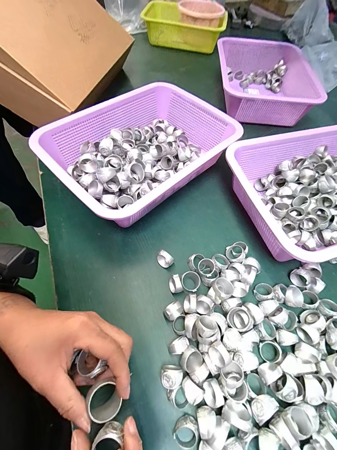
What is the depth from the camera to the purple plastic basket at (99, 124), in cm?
37.9
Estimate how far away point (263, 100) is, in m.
0.51
